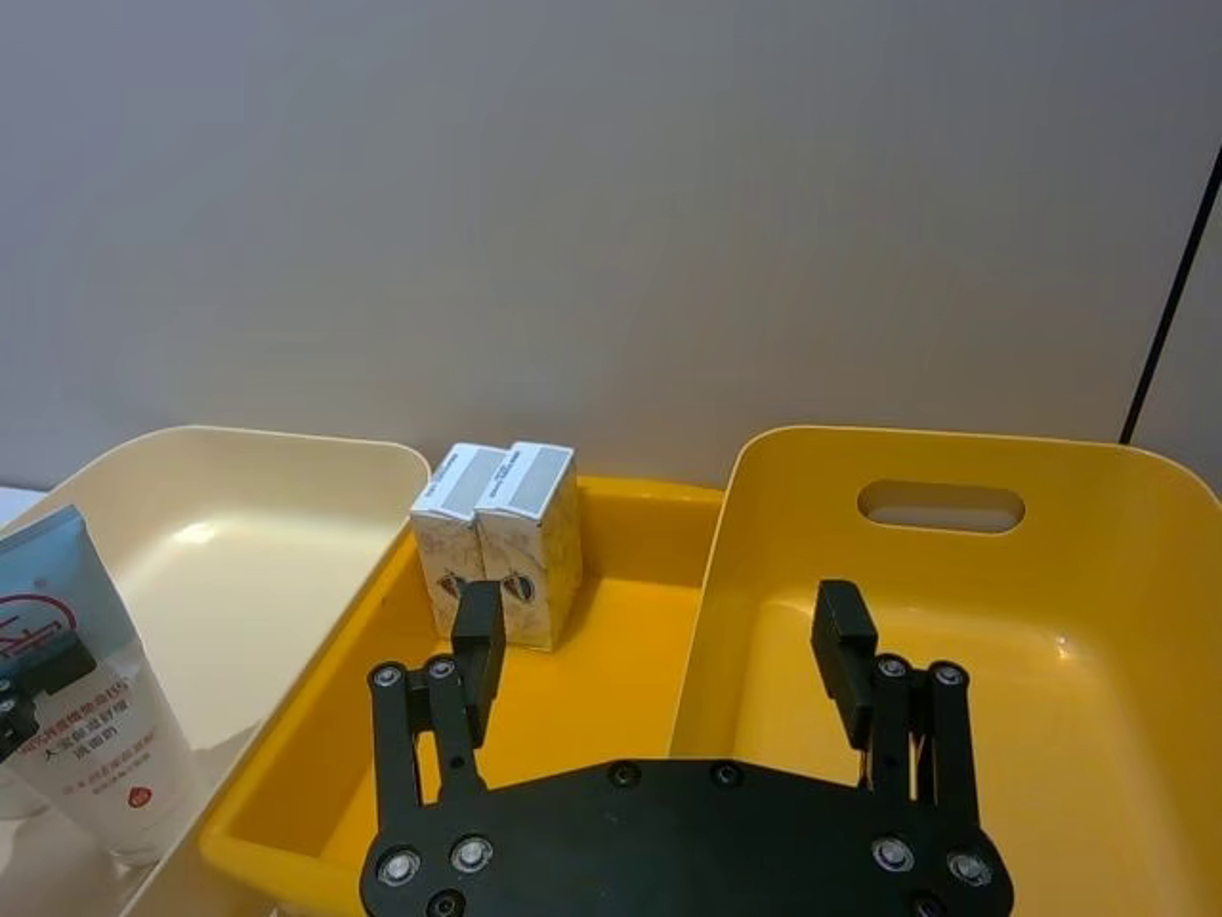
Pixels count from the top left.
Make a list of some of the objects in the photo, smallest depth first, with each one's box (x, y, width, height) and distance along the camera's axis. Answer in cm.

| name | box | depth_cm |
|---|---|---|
| yellow plastic bin | [200, 478, 522, 437] | 32.3 |
| small white box | [475, 443, 107, 207] | 36.7 |
| small white box | [411, 443, 95, 193] | 37.7 |
| yellow plastic bin | [670, 428, 552, 489] | 38.5 |

